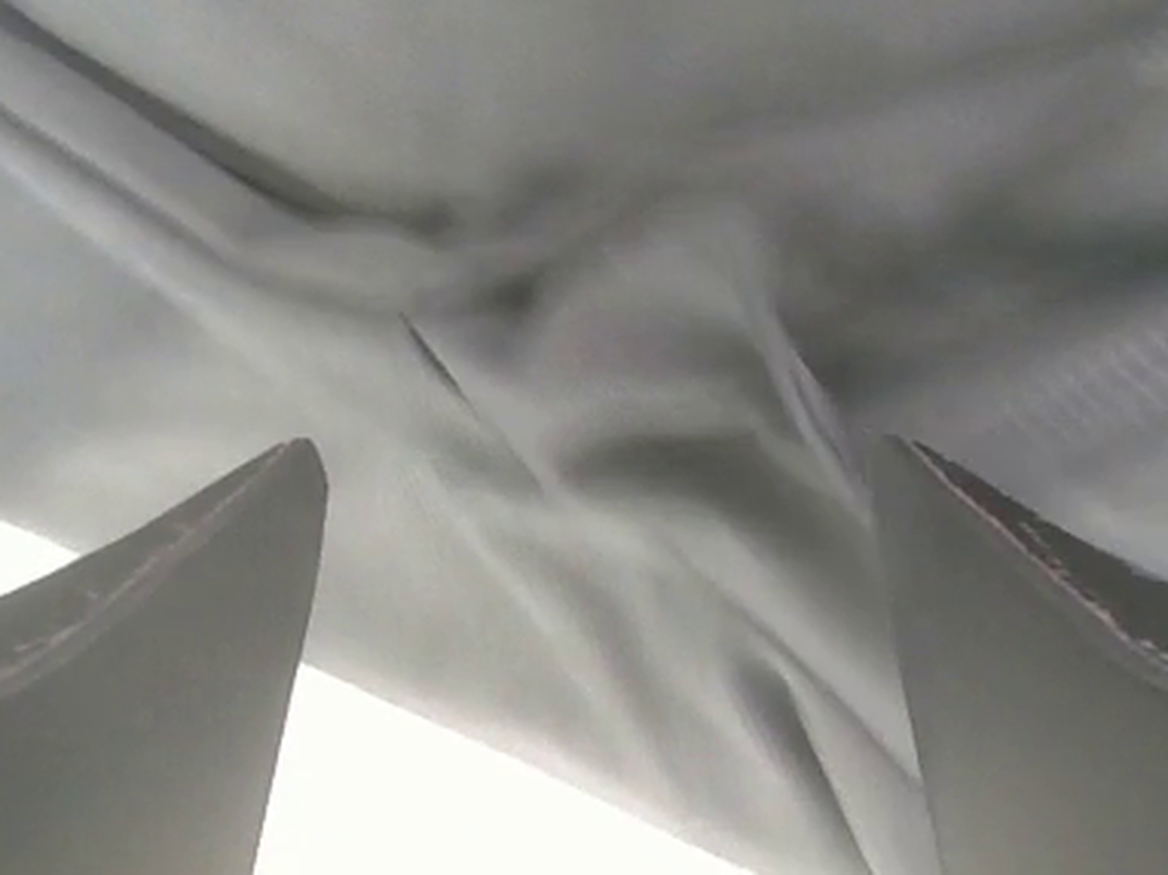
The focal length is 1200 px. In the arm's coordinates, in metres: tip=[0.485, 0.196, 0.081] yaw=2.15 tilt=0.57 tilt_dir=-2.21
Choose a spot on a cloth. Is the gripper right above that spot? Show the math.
Cloth: pixel (576, 62)
Spot straight below the gripper: (655, 358)
Gap right in the picture ≈ -0.014 m
Gap up in the picture ≈ 0.046 m
Picture right, in the arm's axes = (cos(yaw), sin(yaw)) = (cos(2.15), sin(2.15)) = (-0.547, 0.837)
Picture up, in the arm's axes = (-sin(yaw), cos(yaw)) = (-0.837, -0.547)
Move = gap right * picture right + gap up * picture up = -0.014 * (-0.547, 0.837) + 0.046 * (-0.837, -0.547) = (-0.031, -0.037) m
New position = tip + move = (0.485, 0.196) + (-0.031, -0.037) = (0.454, 0.159) m
Distance to move = sqrt((-0.031)^2 + (-0.037)^2) = 0.048 m
Lined up (within 0.02 m)? 0.048 >= 0.02, so no
